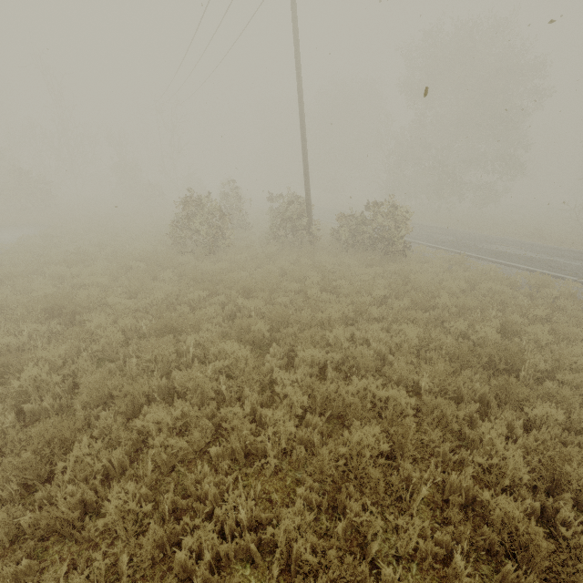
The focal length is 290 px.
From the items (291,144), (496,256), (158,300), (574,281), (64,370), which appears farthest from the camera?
(291,144)

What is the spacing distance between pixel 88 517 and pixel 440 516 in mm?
4138

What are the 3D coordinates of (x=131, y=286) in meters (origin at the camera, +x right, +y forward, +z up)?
(-4.88, 8.90, 0.15)

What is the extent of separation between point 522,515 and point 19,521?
5327 millimetres

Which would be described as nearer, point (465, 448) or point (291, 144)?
point (465, 448)

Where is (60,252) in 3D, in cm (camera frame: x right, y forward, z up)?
(-931, 1175, 156)

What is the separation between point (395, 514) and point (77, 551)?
3468 mm

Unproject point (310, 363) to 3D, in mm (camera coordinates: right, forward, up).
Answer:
(372, 5809, -1425)

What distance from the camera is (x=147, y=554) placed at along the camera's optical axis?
2889 mm

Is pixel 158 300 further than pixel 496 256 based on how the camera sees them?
No

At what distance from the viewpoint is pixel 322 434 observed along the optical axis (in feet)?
14.4

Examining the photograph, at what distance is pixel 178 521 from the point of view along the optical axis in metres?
3.37

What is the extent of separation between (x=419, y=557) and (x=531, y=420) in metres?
3.33

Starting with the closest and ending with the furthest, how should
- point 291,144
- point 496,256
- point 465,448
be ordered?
point 465,448, point 496,256, point 291,144

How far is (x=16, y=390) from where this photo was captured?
472 cm

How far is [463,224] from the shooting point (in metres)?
24.0

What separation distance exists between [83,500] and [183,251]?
10.0 metres

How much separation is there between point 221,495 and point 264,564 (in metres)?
0.87

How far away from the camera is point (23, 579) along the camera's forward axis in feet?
9.25

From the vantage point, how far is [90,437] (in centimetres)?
438

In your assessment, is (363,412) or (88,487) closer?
(88,487)
